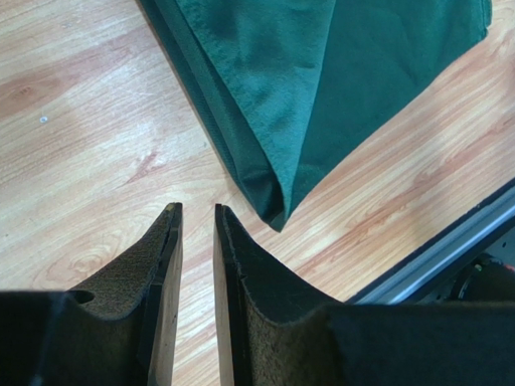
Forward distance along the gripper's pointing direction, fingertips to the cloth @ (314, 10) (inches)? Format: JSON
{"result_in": 6}
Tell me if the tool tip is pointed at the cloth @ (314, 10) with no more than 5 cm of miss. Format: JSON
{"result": false}
